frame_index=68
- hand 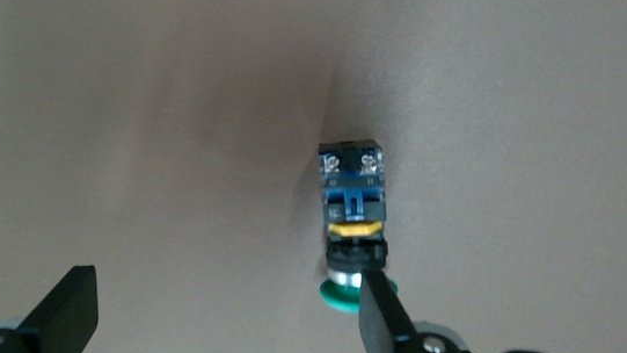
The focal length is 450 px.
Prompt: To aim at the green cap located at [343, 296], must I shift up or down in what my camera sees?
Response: down

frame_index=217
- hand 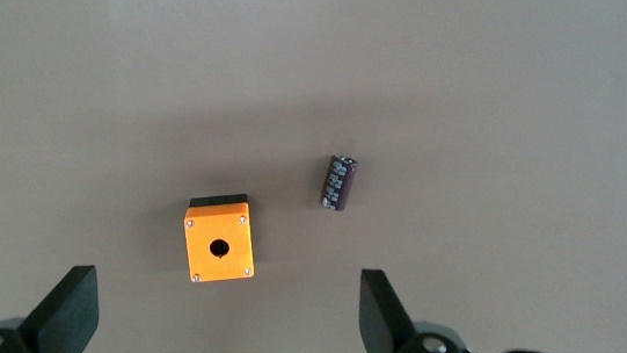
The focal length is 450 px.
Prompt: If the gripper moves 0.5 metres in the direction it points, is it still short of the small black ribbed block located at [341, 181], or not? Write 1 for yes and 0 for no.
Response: 0

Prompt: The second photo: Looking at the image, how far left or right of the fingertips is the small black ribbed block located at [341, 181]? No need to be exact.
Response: 0.11 metres to the right

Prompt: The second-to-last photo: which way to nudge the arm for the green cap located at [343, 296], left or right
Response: right

